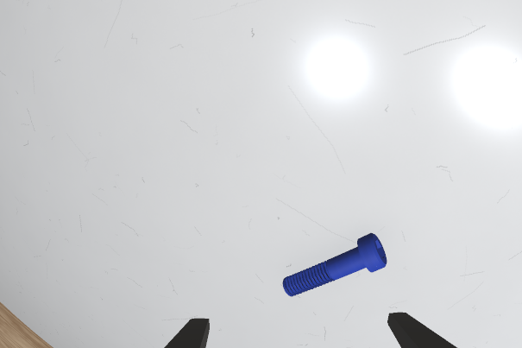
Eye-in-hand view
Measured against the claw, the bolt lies right.
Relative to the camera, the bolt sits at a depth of 15 centimeters.
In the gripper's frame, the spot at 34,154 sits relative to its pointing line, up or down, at 6 centimeters up.
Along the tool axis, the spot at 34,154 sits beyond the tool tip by 9 centimeters.
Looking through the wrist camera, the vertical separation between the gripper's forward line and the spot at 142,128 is 8 centimeters up.
